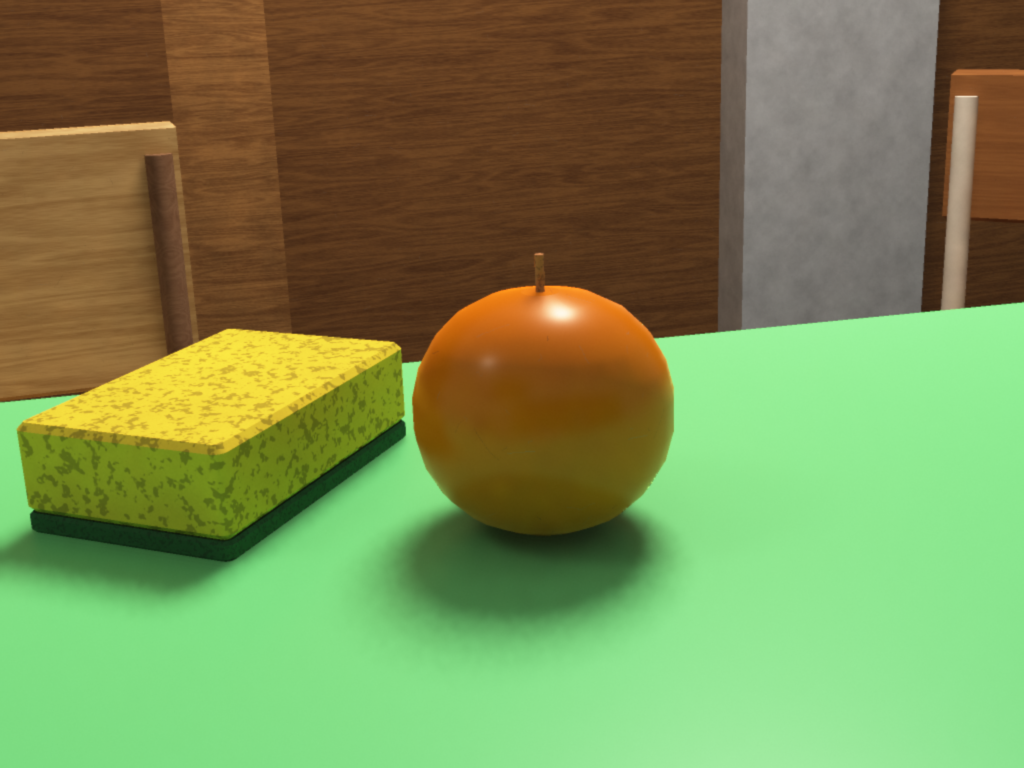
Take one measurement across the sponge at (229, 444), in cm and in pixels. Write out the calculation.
True size ≈ 12.4 cm
Endpoints: (36, 531), (401, 367)
Size in the image = √((401 − 36)² + (531 − 367)²) = 400 px
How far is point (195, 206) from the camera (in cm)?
210.3
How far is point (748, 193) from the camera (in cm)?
262.2
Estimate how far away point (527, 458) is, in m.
0.335
